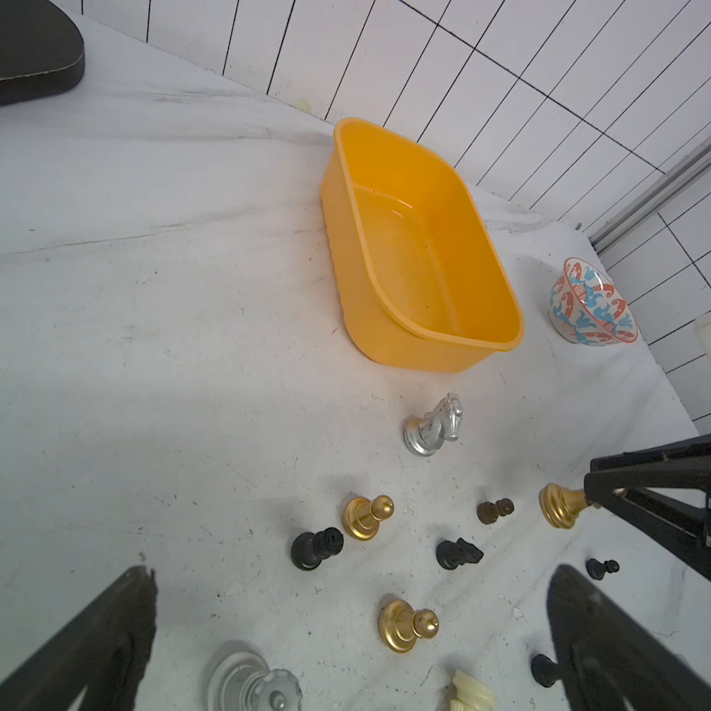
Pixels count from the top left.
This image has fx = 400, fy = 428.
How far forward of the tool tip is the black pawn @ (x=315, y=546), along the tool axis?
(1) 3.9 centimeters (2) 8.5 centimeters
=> (2)
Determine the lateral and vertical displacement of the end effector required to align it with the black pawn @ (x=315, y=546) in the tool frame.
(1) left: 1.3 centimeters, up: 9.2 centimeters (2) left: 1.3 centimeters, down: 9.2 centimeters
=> (2)
